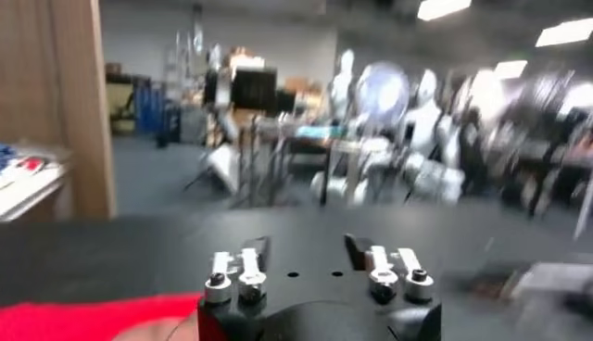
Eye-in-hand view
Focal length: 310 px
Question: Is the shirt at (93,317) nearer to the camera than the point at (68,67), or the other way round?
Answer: the shirt at (93,317)

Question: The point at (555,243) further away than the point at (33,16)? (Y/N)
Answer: N

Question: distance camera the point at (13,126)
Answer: about 110.4 centimeters

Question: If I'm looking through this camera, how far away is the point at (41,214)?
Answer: about 97.1 centimeters

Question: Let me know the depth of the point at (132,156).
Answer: about 456.0 centimeters

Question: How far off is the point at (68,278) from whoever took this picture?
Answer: about 38.1 centimeters

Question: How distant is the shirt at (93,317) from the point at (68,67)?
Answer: about 105.5 centimeters

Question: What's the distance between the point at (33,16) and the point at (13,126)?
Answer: about 40.1 centimeters

